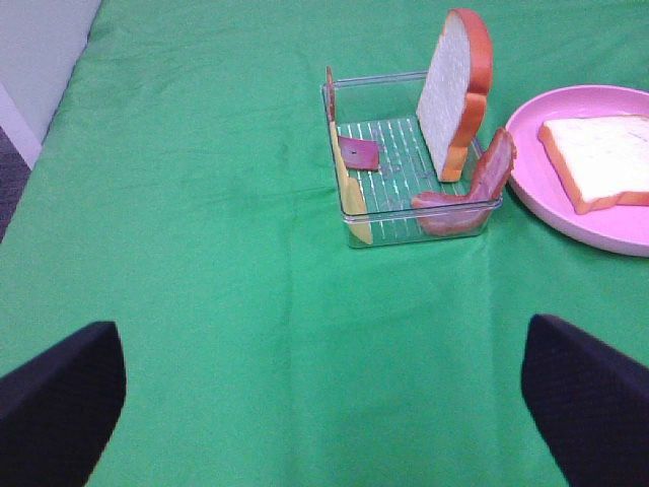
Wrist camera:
How much farther forward along the approach axis is the bacon seen at [494, 166] than the fingertips in centimeters?
Approx. 29.9 centimetres.

Along the approach direction, how far must the gripper still advance to reach the bread seen at [598, 154] in centimeters?
Approx. 35.3 centimetres.

Sideways, where's the bread seen at [598, 154] compared to the fingertips in centimeters?
Right: 26.1 centimetres.

gripper has to go right for the bacon seen at [494, 166]? Write 1 for yes and 0 for no.
1

